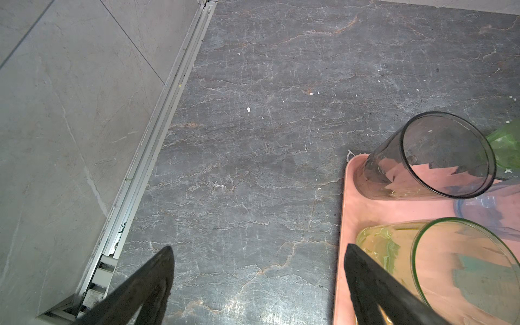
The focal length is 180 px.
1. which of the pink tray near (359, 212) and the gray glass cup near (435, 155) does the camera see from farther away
The pink tray, I'd say.
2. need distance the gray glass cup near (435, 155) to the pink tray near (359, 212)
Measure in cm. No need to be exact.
12 centimeters
